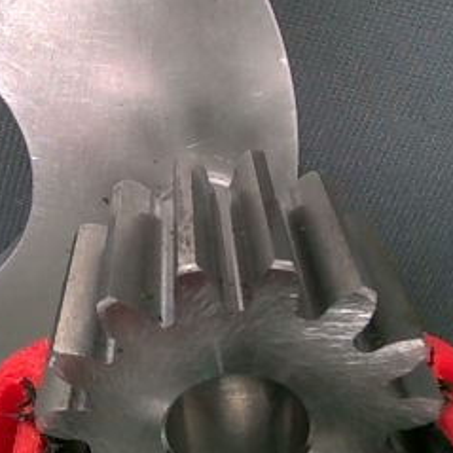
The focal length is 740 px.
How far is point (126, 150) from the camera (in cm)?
11.6
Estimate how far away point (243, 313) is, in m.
0.070
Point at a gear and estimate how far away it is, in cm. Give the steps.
Position in the image: (235, 374)
Edge pixels: (63, 438), (396, 282)
Apparent size = √((396 - 63)² + (438 - 282)²) = 368 px
Real size ≈ 3.9 cm
Depth = focal length × real size / apparent size = 740 × 3.9 / 368 = 7.8 cm
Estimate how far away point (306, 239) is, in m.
0.080
